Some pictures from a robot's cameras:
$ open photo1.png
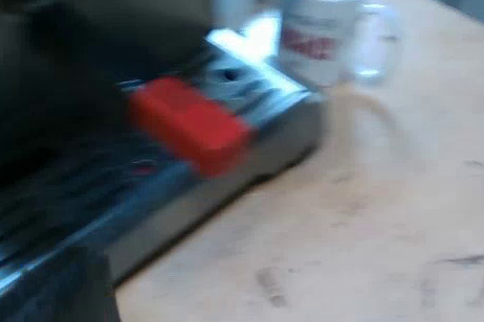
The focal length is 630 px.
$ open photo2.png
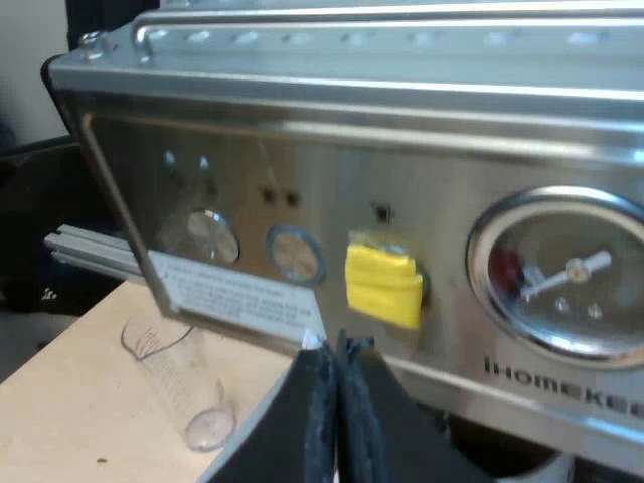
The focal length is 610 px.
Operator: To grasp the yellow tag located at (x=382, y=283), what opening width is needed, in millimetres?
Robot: 21 mm
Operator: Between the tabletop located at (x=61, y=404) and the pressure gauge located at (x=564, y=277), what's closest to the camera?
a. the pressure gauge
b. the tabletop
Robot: a.
